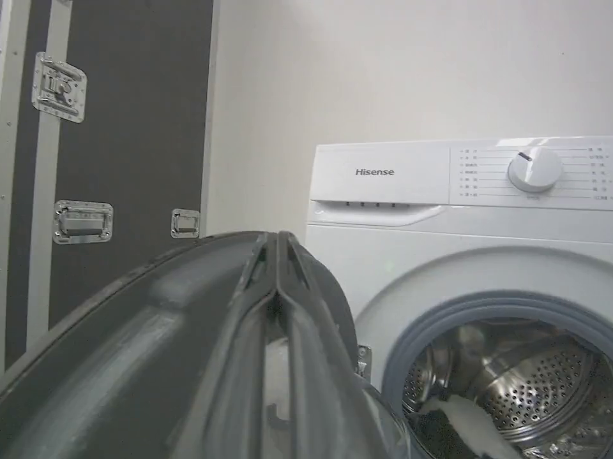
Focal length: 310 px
Q: Looking at this photo, what's the depth of the machine at (417, 190)? Give it in millimeters.
A: 449 millimetres
Q: Depth to the spot at pixel (391, 203), please. Give it in millimeters.
A: 455 millimetres
Q: how far away is the spot at pixel (587, 241) from the camera in this shot
Give it in millimeters.
A: 392 millimetres
Q: Give me the range from the camera to the spot at pixel (553, 222). Give it in millimeters.
A: 403 millimetres
Q: i need the depth for the spot at pixel (533, 408)
Give it in millimeters.
A: 455 millimetres
Q: Could you estimate how far the spot at pixel (580, 368) is from the camera? Give it in millimeters.
A: 437 millimetres
